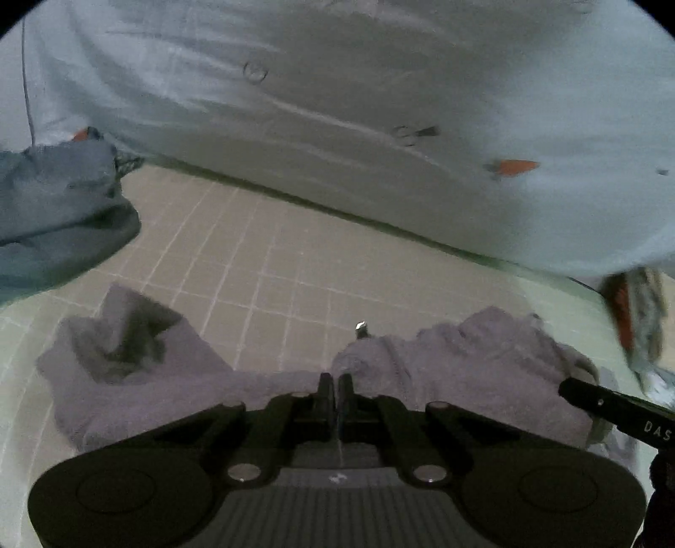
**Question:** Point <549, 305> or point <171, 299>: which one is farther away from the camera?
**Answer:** point <549, 305>

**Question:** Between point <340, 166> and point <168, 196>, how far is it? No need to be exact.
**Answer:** 237 millimetres

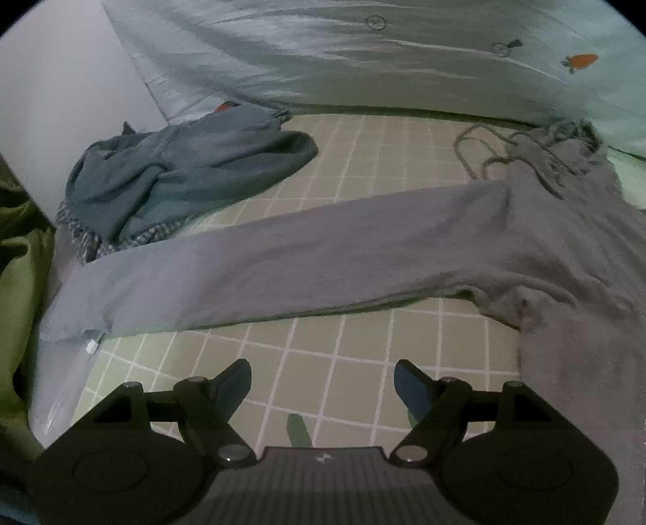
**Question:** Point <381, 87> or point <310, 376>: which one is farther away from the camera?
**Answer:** point <381, 87>

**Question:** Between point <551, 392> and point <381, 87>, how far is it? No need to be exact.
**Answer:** 492 millimetres

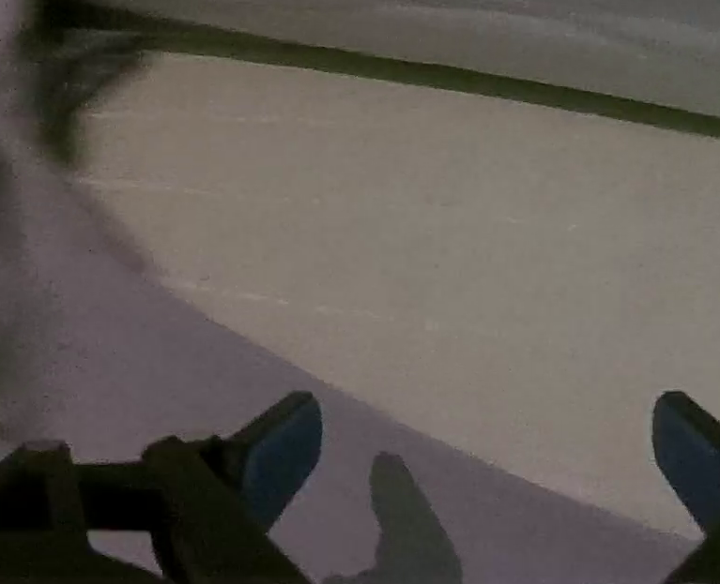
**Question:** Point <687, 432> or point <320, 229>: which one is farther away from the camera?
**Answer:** point <320, 229>

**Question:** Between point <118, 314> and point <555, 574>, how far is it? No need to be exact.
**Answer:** 168 millimetres

